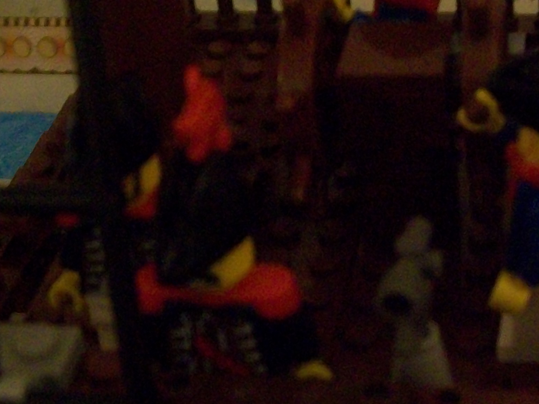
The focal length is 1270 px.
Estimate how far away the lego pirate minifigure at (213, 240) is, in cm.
15.5
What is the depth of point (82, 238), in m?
0.165
